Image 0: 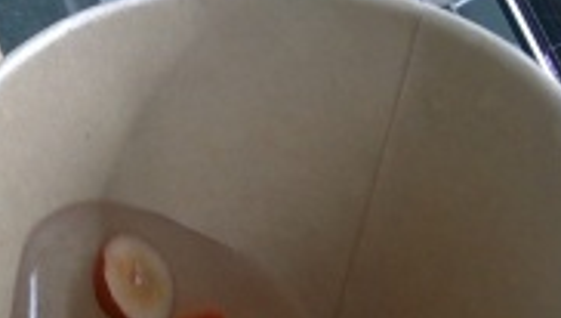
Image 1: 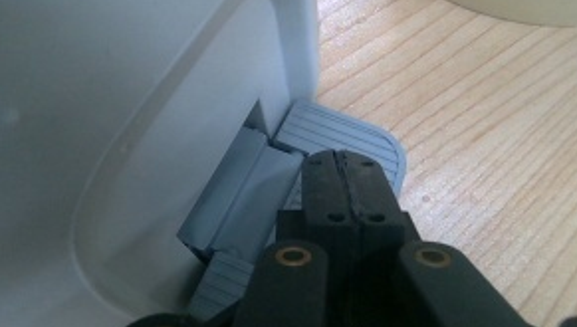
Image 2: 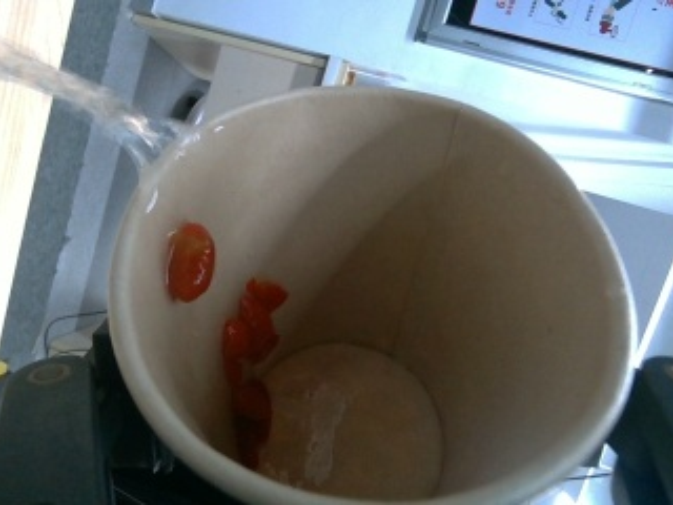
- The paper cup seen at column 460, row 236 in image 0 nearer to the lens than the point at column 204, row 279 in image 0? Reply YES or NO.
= YES
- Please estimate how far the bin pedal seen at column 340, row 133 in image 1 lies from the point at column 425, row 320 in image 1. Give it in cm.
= 6.5
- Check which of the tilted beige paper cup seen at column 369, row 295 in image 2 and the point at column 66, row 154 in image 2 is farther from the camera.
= point at column 66, row 154 in image 2
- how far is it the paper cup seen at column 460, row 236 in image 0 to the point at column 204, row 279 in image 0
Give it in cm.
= 5.7
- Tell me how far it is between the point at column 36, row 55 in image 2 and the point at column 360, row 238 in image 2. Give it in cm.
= 40.3
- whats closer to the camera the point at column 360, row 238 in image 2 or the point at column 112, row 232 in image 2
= point at column 360, row 238 in image 2
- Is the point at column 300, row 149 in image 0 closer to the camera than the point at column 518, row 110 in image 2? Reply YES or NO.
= YES
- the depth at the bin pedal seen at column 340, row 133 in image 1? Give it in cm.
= 11.7
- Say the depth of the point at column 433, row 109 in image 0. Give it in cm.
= 10.9
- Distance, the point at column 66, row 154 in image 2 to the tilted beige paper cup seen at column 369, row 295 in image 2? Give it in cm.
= 144.4
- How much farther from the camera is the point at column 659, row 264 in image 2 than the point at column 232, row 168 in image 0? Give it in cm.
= 156.7
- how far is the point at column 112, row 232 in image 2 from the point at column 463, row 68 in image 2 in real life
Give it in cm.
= 134.9
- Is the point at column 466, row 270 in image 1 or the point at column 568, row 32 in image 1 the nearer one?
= point at column 466, row 270 in image 1
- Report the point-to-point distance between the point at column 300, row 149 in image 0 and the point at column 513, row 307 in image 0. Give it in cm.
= 4.9
